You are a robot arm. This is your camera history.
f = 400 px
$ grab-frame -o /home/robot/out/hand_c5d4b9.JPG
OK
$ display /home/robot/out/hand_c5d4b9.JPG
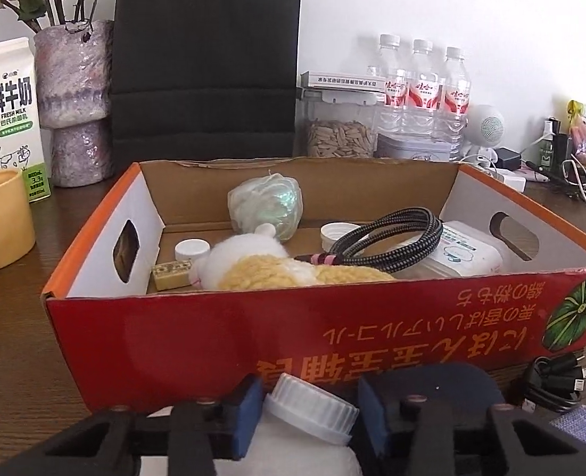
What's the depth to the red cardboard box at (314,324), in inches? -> 6.4 inches.
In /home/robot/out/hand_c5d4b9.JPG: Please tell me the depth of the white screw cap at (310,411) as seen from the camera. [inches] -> 5.5 inches.
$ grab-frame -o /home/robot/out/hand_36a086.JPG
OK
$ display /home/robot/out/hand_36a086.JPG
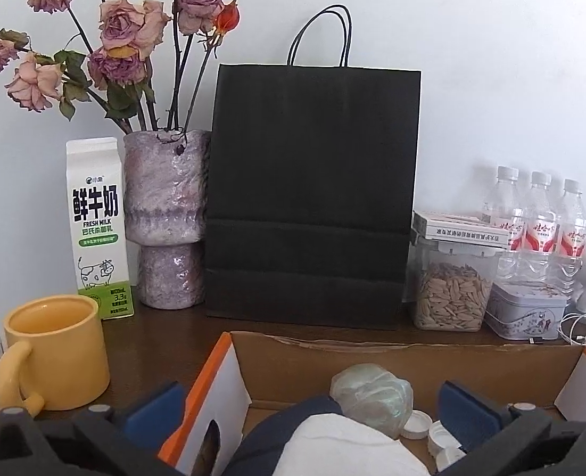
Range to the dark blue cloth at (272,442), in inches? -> 7.8 inches.
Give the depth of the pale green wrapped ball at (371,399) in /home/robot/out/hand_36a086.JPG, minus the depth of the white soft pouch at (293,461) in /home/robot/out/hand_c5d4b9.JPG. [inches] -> 4.8 inches.
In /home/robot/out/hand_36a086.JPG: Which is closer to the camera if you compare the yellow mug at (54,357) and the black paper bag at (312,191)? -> The yellow mug.
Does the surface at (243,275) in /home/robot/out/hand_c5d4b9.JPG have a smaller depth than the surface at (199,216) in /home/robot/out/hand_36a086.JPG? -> Yes.
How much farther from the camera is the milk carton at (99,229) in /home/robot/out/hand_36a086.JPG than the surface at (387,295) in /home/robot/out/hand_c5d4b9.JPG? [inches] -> 11.6 inches.
